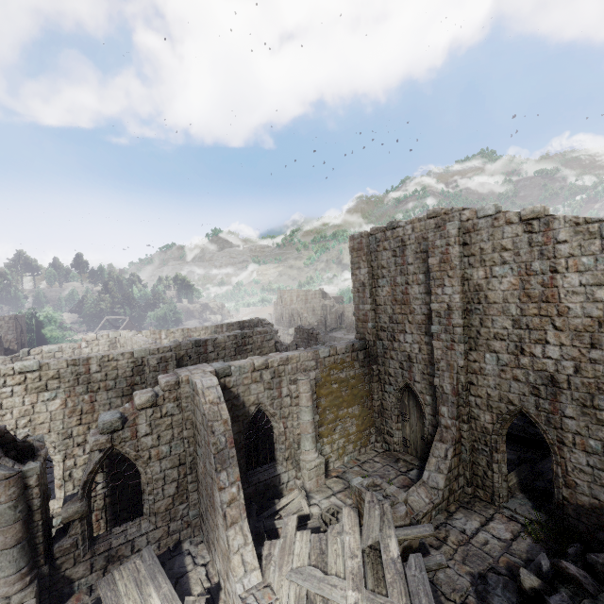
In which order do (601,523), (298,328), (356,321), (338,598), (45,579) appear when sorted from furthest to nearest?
(298,328)
(356,321)
(601,523)
(45,579)
(338,598)

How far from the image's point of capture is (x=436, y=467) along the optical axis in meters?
12.2

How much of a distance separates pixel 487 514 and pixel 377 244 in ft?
40.5

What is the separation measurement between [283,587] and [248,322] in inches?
829

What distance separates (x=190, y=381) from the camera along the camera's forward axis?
36.0ft

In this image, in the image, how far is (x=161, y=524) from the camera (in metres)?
10.7

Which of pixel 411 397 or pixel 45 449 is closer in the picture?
pixel 45 449

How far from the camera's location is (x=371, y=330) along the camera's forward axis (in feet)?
54.1

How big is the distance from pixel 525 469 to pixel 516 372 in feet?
18.5

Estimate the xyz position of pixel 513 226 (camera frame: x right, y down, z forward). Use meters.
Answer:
(7.60, -2.69, 10.83)

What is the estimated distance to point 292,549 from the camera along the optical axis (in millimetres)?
8750

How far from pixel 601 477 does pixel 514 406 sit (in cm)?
278

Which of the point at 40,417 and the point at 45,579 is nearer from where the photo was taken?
the point at 45,579

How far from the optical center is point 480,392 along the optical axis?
12.1 meters

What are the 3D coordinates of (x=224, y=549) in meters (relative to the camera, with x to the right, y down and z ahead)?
(-2.24, 7.11, 8.67)

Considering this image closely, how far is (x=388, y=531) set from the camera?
841 cm

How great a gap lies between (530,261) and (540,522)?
9.19 m

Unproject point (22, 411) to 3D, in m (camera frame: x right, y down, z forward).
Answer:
(-10.67, 4.16, 11.52)

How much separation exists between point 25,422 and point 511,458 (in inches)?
849

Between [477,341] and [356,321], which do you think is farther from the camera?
[356,321]

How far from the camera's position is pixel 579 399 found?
31.6 ft

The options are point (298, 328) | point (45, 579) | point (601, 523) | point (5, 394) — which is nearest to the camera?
point (45, 579)

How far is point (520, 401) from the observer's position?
11008 mm
